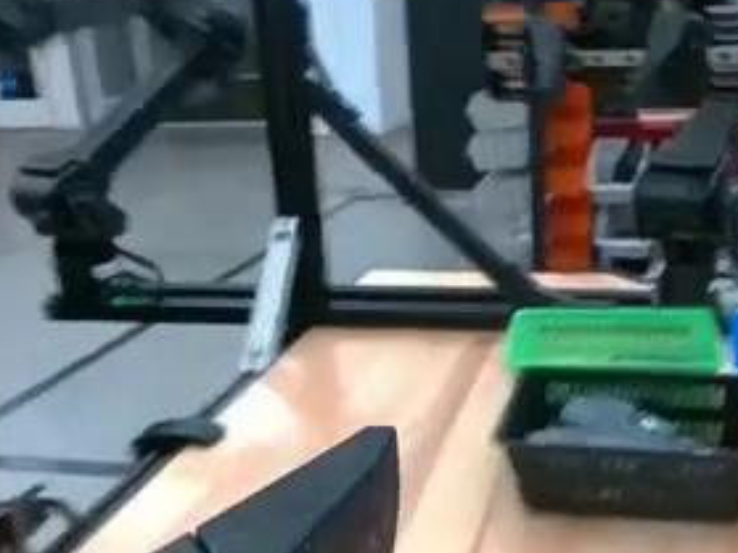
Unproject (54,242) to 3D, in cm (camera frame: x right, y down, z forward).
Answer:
(-30.0, -3.2, 91.2)

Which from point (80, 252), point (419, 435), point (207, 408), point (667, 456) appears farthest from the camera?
point (80, 252)

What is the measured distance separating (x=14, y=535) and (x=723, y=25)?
0.491m

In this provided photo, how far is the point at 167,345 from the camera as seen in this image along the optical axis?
3.284 metres

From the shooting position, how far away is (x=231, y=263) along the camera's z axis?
3.437 metres

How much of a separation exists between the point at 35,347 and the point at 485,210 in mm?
1707

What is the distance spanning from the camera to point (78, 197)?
0.884 m

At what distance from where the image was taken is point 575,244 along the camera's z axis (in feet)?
8.863

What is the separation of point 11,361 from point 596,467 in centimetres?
312.6

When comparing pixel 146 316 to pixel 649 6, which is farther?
pixel 146 316

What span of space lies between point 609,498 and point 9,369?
3.042 metres

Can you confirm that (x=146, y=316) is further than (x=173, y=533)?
Yes

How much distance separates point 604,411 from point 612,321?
15.0 centimetres

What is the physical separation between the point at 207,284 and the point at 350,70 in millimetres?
4219

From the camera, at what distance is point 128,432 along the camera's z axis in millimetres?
2594

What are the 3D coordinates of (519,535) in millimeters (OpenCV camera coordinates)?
(85, 146, 471)

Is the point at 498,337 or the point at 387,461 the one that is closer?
the point at 387,461

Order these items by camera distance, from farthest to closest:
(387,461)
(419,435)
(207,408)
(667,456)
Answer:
(207,408), (419,435), (667,456), (387,461)

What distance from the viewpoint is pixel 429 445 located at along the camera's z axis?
1.918 feet

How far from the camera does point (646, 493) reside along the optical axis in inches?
17.57

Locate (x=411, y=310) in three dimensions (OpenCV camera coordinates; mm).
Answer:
(43, 33, 817)

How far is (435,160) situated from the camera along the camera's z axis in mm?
4498

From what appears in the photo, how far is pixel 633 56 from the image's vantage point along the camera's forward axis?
1.741 ft
